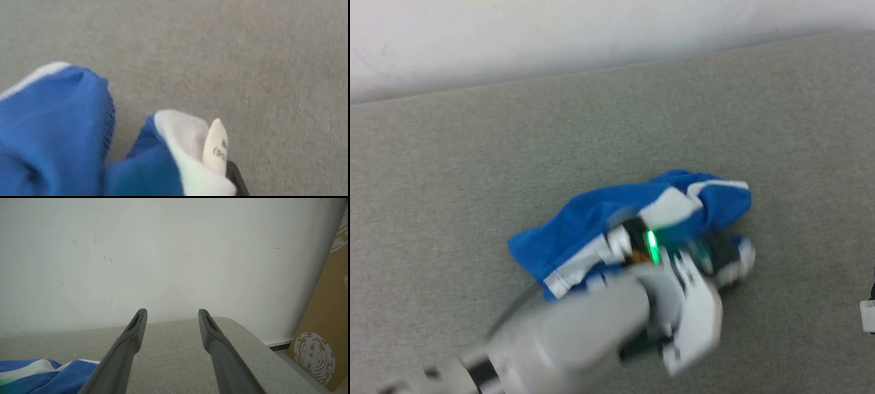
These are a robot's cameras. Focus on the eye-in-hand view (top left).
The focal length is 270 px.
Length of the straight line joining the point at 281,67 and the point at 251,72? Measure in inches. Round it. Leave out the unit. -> 1
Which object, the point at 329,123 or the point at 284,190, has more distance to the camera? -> point at 329,123
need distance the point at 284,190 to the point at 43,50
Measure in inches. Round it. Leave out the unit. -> 8
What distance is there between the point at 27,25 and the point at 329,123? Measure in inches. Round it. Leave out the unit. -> 10
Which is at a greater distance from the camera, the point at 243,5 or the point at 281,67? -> point at 243,5
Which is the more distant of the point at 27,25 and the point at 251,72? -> point at 27,25
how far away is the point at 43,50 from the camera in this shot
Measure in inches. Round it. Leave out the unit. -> 9
